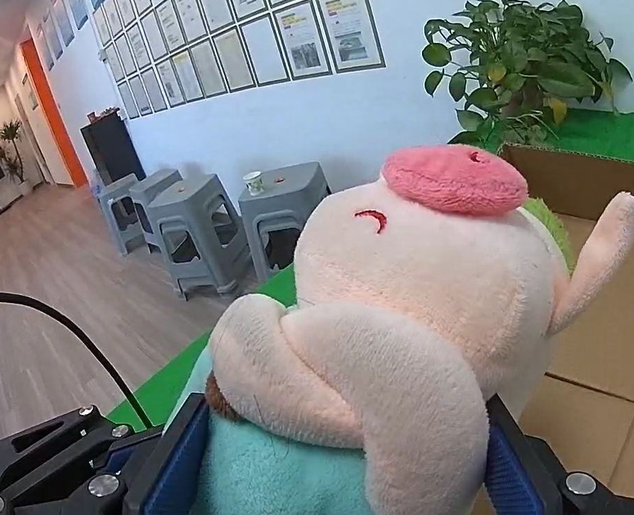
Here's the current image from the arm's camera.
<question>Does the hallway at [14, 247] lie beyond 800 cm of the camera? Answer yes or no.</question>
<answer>no</answer>
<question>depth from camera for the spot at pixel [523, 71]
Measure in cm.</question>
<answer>Around 81.8 cm.</answer>
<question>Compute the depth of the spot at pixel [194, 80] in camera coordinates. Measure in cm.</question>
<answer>Close to 224.6 cm.</answer>
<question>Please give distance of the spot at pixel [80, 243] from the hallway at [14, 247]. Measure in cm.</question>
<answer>179.4 cm</answer>
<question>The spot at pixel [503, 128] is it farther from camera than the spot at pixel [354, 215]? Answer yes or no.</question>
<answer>yes</answer>
